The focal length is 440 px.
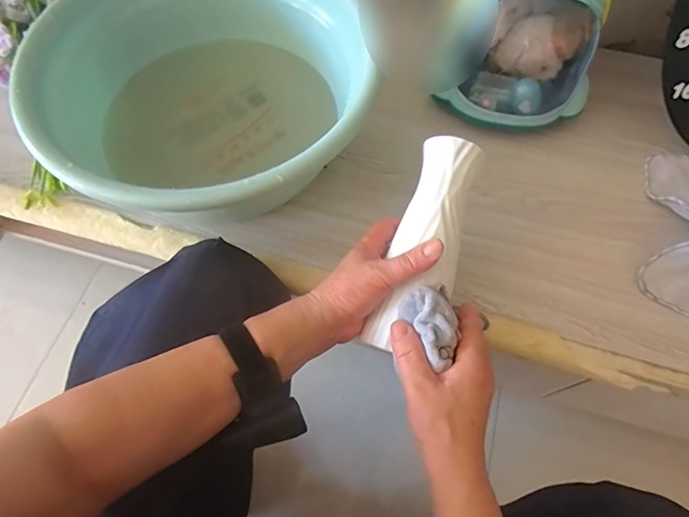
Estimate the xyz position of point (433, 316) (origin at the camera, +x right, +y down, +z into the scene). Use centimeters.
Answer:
(6.9, 4.6, 34.9)

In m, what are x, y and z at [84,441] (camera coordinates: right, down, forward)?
(-0.169, 0.119, 0.279)

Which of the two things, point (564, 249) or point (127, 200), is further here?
point (564, 249)

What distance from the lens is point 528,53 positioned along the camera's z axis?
52.3 centimetres

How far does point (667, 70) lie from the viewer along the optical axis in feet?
1.627

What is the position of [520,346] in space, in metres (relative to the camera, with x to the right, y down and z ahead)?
(0.179, 0.090, 0.454)

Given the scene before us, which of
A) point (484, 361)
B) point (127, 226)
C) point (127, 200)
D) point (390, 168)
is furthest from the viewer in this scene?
point (390, 168)

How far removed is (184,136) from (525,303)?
44.9cm

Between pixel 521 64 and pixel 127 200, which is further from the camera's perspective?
pixel 521 64

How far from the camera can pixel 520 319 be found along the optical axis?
47.5 centimetres

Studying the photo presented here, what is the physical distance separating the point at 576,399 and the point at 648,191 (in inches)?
11.49

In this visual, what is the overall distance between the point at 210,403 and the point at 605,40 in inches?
29.01

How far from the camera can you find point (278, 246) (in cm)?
51.6

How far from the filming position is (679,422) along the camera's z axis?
0.568m

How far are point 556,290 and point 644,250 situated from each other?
0.372 ft

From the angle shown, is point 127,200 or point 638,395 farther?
point 638,395

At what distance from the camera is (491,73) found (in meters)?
0.544

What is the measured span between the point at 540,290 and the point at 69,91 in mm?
569

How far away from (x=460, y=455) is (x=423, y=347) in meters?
0.080

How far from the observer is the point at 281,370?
14.00 inches

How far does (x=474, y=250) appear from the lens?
506 millimetres

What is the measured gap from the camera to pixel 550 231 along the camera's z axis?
0.524m

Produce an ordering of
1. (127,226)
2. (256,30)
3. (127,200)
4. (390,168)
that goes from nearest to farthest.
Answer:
(127,200) → (127,226) → (390,168) → (256,30)
